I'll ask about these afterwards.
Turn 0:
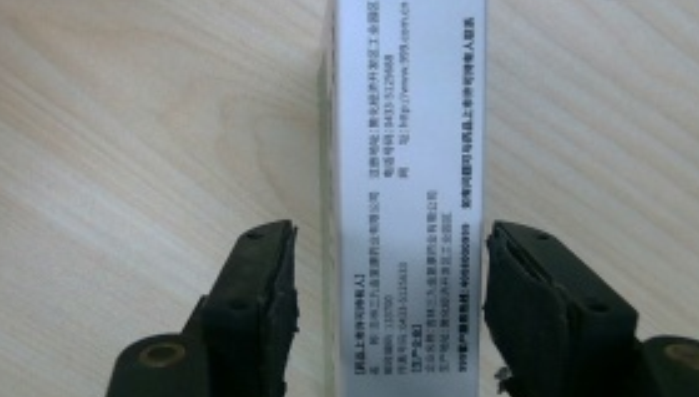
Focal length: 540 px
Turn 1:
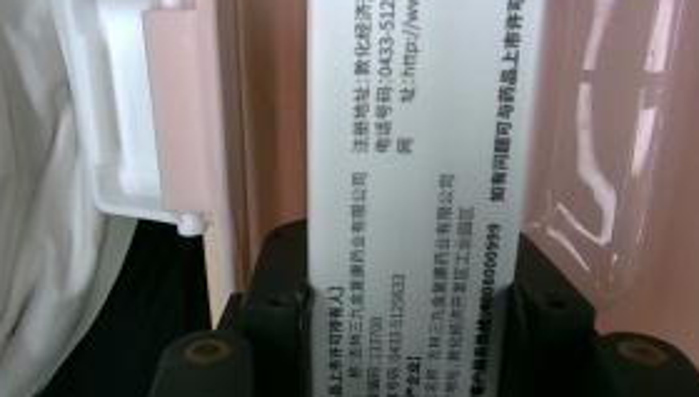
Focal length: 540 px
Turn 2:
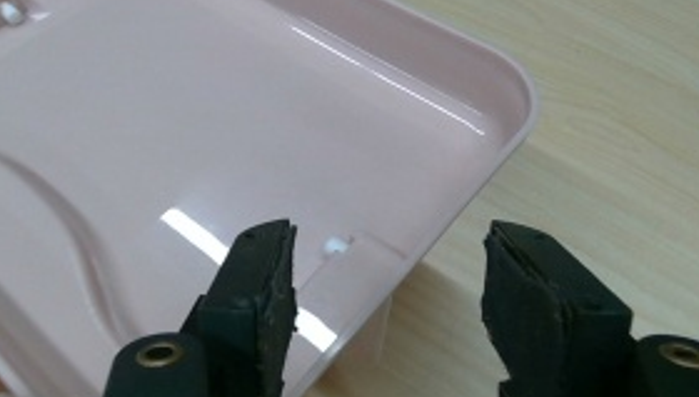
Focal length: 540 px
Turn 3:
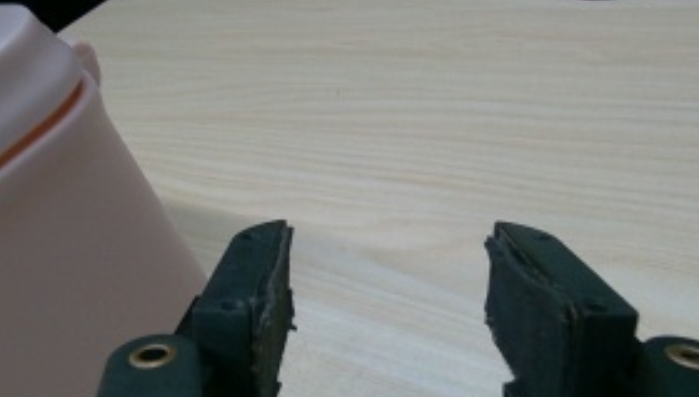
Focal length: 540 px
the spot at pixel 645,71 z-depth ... 0.30 meters
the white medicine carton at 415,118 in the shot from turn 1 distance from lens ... 0.07 meters
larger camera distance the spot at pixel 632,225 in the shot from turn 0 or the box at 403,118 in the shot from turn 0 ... the spot at pixel 632,225 in the shot from turn 0
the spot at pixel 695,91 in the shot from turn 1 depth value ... 0.21 meters
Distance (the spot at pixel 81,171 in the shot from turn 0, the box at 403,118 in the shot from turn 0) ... 0.15 meters
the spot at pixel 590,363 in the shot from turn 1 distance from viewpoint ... 0.07 meters
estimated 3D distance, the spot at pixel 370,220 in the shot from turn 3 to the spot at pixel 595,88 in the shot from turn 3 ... 0.15 meters
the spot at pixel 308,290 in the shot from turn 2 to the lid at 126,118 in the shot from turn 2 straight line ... 0.10 meters
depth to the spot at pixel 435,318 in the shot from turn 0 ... 0.09 meters
